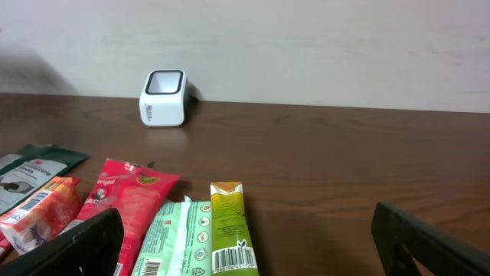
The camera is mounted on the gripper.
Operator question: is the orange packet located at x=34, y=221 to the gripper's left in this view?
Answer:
yes
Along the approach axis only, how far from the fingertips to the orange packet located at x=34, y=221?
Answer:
12.1 centimetres
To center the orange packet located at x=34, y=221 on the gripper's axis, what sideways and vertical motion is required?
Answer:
left: 21.5 centimetres, down: 11.4 centimetres
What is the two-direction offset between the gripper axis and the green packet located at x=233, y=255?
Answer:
left: 0.7 centimetres, down: 10.0 centimetres
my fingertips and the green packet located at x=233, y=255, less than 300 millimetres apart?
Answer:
yes
